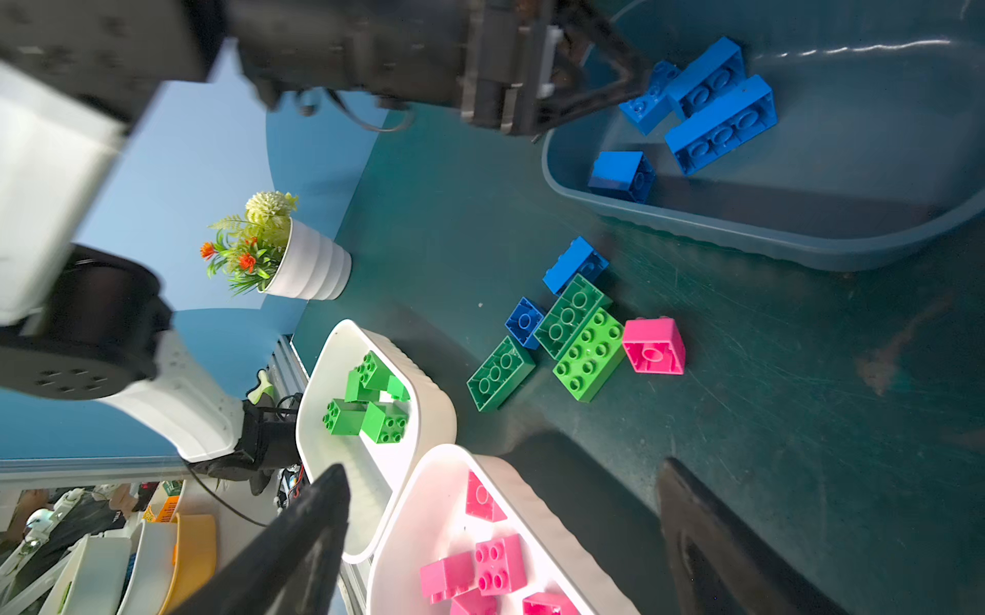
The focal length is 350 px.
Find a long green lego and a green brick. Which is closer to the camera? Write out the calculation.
Long green lego: at (559, 329), depth: about 29.5 cm
Green brick: at (590, 362), depth: about 26.0 cm
Depths: 26.0 < 29.5
Closer: green brick
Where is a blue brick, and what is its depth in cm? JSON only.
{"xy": [740, 114], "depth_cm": 23.8}
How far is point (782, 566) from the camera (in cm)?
6.1
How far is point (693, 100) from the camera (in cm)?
27.3
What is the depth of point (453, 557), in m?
0.291
